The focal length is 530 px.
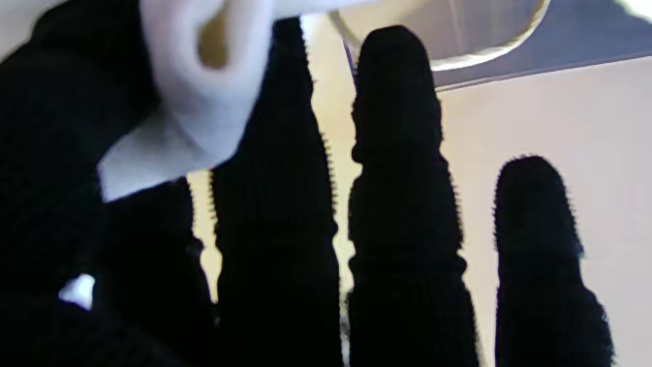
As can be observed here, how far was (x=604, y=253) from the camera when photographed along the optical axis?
0.558 meters

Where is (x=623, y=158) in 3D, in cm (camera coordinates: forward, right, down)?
(53.3, 28.4, -2.6)

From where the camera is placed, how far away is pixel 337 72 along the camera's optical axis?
537 mm

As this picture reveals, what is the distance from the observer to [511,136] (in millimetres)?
532

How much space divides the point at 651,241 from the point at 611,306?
76mm

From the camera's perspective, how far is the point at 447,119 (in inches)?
20.88

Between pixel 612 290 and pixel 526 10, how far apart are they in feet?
0.970

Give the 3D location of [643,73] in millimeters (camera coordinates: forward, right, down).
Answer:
(510, 293, -104)

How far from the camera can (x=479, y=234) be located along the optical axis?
557mm

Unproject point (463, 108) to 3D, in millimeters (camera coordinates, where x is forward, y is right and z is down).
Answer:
(527, 133, -74)

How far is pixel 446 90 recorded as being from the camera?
0.524 meters

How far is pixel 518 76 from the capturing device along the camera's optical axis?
1.698 feet

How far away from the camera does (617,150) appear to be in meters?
0.531

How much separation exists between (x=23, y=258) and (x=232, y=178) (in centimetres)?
5.6

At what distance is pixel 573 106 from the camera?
522 millimetres
